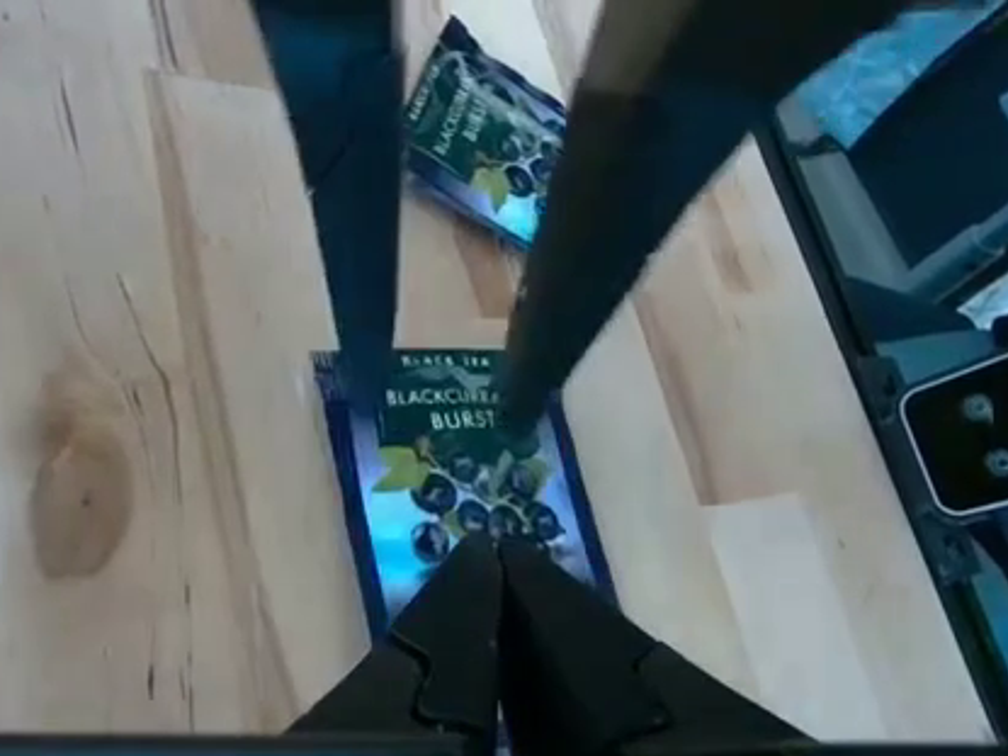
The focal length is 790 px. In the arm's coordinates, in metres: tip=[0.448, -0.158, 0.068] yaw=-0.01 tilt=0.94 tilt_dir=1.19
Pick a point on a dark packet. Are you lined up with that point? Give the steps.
Dark packet: pixel (443, 482)
Going straight down, the gripper lands at: (361, 664)
Error right in the picture ≈ 0.016 m
Error up in the picture ≈ 0.039 m
Picture right, in the arm's axes = (cos(yaw), sin(yaw)) = (cos(-0.01), sin(-0.01)) = (1.000, -0.010)
Picture up, in the arm's axes = (-sin(yaw), cos(yaw)) = (0.010, 1.000)
Move = error right * picture right + error up * picture up = 0.016 * (1.000, -0.010) + 0.039 * (0.010, 1.000) = (0.016, 0.039) m
Target = tip + move = (0.448, -0.158) + (0.016, 0.039) = (0.464, -0.119) m
Length of the move = sqrt(0.016^2 + 0.039^2) = 0.042 m
Lined up (within 0.02 m)? 0.042 >= 0.02, so no
